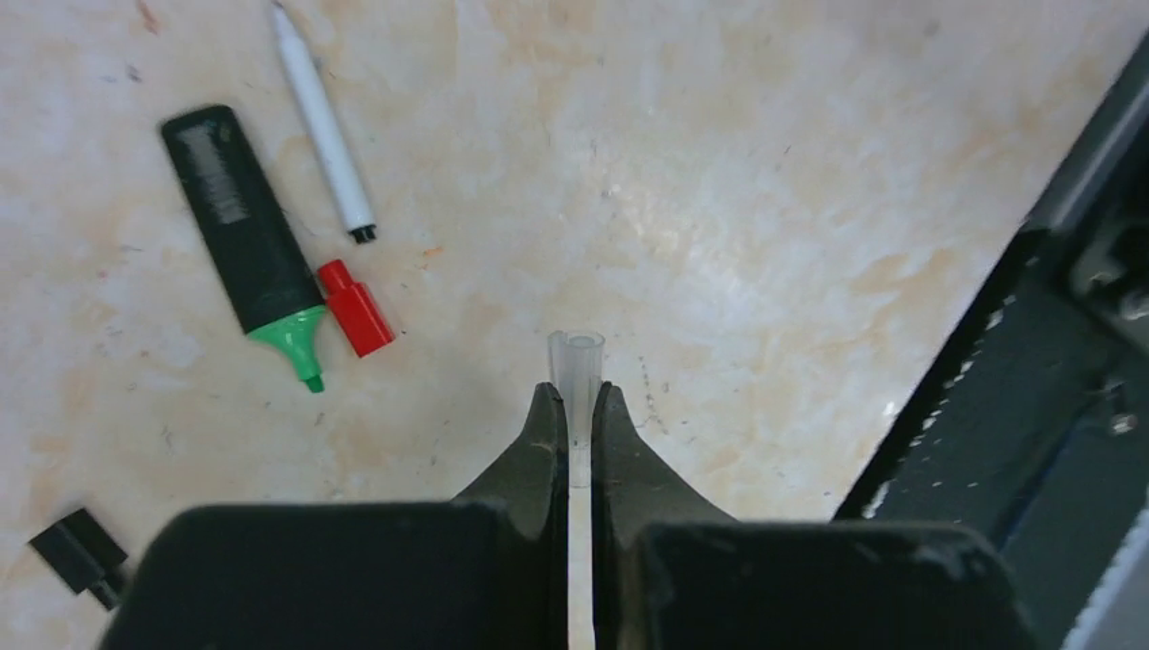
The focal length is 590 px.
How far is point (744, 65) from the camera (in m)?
0.230
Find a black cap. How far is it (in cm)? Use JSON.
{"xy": [80, 553], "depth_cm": 18.5}
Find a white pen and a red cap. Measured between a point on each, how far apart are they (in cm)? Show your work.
White pen: at (323, 122), depth ≈ 19.6 cm
Red cap: at (355, 308), depth ≈ 19.7 cm
Difference in the image plane ≈ 6.3 cm
Depth difference = 19.7 - 19.6 = 0.1 cm
Straight-line distance = √(difference in the image plane² + depth difference²) = √(6.3² + 0.1²) = 6.3 cm
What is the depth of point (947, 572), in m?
0.031
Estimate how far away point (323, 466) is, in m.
0.208
